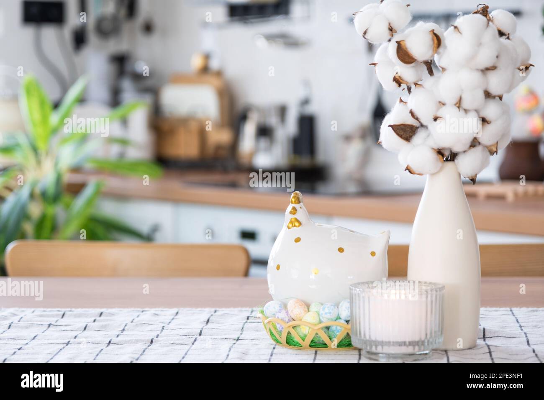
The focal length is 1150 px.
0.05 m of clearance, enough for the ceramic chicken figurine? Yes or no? No.
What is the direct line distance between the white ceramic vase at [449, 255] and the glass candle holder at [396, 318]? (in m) 0.12
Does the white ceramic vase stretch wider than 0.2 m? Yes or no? No.
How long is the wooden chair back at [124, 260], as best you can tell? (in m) 0.41
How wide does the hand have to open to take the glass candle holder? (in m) 0.09
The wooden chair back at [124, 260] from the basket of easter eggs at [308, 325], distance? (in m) 0.78
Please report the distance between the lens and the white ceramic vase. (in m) 1.25
